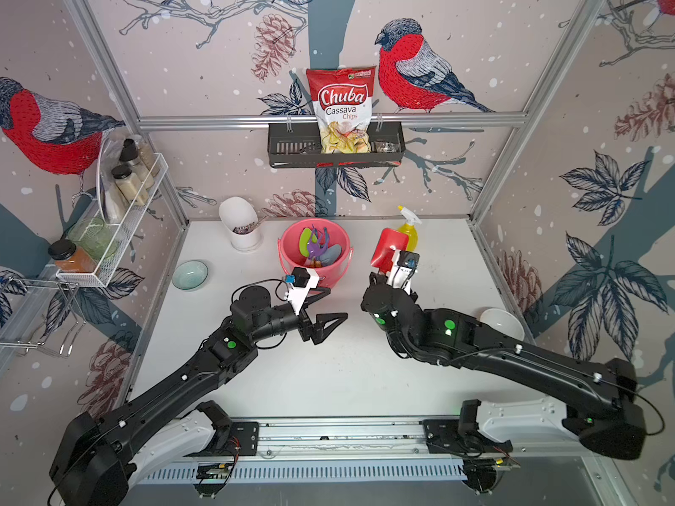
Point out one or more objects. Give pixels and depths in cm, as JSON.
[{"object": "purple toy rake pink handle", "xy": [318, 243], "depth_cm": 98.3}, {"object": "green toy shovel yellow handle", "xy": [303, 240], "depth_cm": 99.8}]
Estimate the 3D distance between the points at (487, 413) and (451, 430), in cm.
17.1
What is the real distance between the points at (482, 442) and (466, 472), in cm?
12.6
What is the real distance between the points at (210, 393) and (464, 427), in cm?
53.1
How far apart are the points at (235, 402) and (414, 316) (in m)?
0.572
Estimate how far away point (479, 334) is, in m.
0.470
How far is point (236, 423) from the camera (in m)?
0.765
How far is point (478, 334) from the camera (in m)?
0.467
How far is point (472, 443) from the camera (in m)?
0.639
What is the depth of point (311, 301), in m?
0.710
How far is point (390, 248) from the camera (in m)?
0.661
